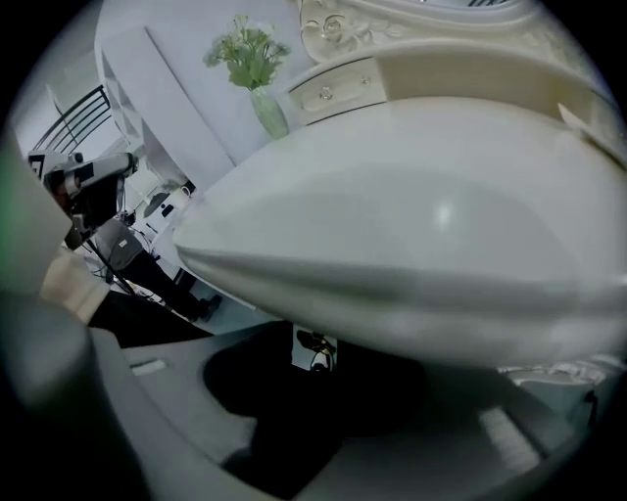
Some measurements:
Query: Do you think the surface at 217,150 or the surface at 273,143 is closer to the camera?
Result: surface at 273,143
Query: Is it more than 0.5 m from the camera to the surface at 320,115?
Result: No
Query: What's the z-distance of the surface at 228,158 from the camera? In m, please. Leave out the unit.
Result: 0.701
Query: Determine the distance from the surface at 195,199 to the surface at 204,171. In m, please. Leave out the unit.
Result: 0.153
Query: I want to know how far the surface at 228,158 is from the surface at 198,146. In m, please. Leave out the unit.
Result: 0.182
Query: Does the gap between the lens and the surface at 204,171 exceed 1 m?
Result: No
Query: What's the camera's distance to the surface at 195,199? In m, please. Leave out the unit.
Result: 0.619
